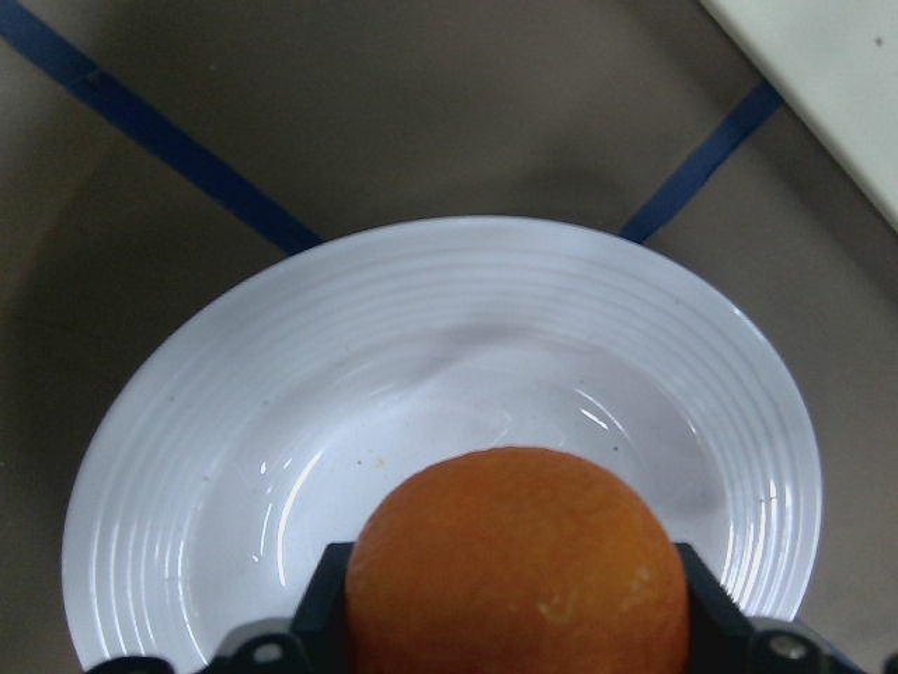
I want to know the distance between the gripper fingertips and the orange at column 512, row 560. 3.5 cm
